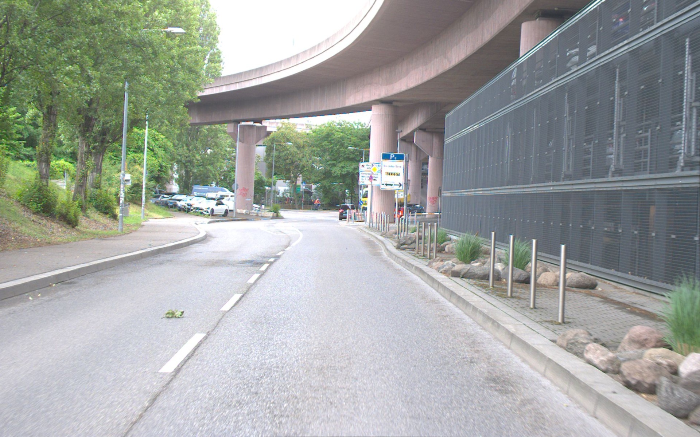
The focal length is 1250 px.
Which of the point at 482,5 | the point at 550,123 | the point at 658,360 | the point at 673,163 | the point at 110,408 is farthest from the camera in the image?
the point at 482,5

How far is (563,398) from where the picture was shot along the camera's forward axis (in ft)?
32.0

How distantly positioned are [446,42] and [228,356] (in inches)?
2372

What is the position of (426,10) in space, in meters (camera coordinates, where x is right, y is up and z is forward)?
(3.91, 10.04, 61.90)

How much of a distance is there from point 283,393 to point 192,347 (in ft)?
9.93

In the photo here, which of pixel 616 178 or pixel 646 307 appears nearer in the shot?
pixel 646 307

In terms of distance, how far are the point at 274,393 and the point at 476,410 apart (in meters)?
1.78

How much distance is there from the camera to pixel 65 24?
34681 millimetres

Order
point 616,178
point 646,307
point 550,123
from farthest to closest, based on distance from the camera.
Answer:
point 550,123 > point 616,178 > point 646,307

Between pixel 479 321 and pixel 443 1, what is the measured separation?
44.2 m

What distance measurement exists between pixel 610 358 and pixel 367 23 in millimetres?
65531

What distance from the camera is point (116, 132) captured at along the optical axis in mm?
64288

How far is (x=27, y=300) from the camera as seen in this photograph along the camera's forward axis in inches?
714

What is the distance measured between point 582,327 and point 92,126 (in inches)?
1685

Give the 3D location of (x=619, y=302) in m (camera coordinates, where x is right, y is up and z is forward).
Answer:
(4.29, -1.38, 19.77)

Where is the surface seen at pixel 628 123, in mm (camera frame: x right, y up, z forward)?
(5526, 1771, 24573)

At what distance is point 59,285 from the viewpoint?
21107 millimetres

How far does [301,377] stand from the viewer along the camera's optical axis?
10567 mm

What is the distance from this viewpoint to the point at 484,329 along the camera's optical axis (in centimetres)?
1504

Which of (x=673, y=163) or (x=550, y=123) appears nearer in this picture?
(x=673, y=163)

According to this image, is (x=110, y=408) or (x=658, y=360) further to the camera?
(x=658, y=360)

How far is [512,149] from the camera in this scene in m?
41.3

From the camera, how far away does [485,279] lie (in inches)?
882
